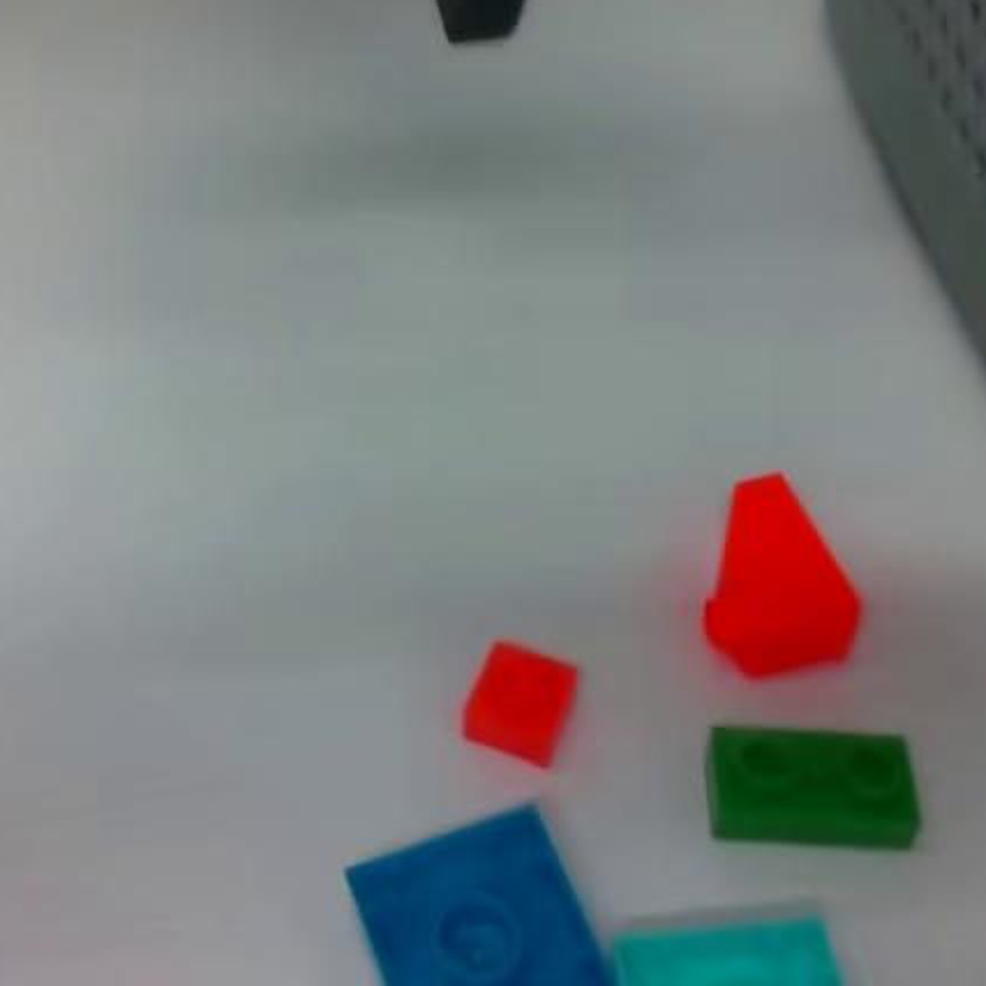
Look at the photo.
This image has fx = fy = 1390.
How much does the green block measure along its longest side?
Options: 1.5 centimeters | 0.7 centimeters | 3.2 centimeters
3.2 centimeters
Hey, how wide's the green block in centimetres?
1.8 centimeters
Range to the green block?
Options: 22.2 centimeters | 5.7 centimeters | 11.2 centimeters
22.2 centimeters
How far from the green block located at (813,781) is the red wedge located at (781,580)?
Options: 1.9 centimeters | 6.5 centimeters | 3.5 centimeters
3.5 centimeters
